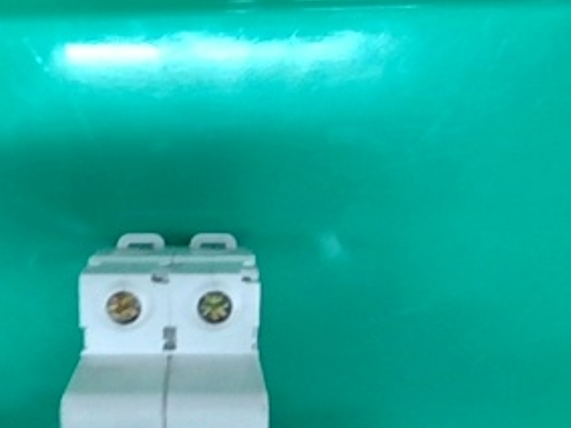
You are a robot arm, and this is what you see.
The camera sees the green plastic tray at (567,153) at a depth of 7.8 inches.
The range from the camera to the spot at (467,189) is 7.8 inches.
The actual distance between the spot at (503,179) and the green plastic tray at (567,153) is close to 0.7 inches.
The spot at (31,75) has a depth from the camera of 7.2 inches.
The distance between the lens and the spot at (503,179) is 7.8 inches.
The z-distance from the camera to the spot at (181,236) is 7.6 inches.
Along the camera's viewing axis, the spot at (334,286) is 7.8 inches out.
